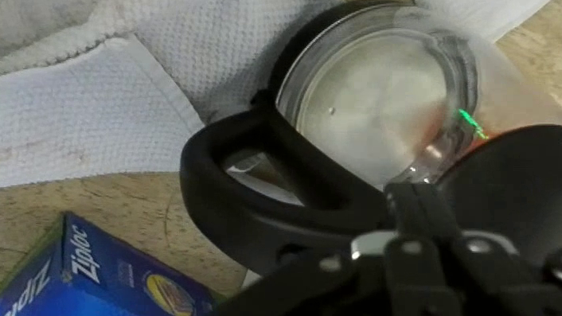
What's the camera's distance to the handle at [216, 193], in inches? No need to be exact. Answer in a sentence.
Seen from the camera, the handle at [216, 193] lies at a depth of 11 inches.

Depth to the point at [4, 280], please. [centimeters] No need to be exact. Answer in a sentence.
From the viewpoint of this photo, the point at [4, 280] is 40 centimeters away.

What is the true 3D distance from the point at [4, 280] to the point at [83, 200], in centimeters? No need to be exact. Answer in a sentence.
The actual distance between the point at [4, 280] and the point at [83, 200] is close to 8 centimeters.

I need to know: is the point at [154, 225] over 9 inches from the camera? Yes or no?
yes

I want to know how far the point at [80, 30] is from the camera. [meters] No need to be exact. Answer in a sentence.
Looking through the camera, the point at [80, 30] is about 0.29 meters away.

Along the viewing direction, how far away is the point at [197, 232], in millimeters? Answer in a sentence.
The point at [197, 232] appears at a camera distance of 433 millimeters.

